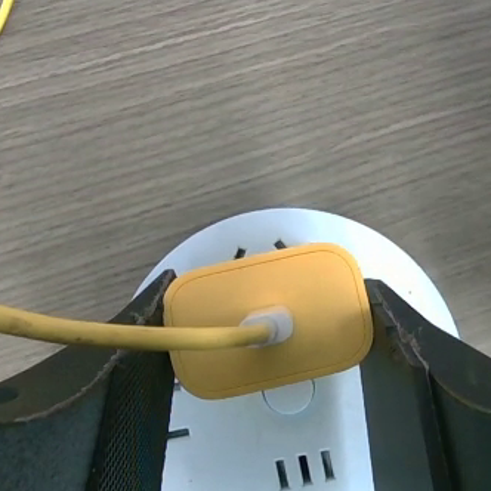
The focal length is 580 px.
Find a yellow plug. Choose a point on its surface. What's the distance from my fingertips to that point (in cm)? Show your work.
Where the fingertips would meet: at (275, 293), depth ≈ 14.9 cm
Yellow plug: at (305, 292), depth ≈ 12.0 cm
Forward = object depth − fingertip depth = 12.0 − 14.9 = -2.9 cm
Right of the fingertips ≈ 0.7 cm
Down from the fingertips ≈ -0.4 cm
Total distance = √(forward² + right² + down²) = √((-2.9)² + 0.7² + (-0.4)²) = 3.0 cm
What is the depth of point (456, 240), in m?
0.21
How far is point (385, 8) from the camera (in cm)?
21.3
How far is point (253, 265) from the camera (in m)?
0.12
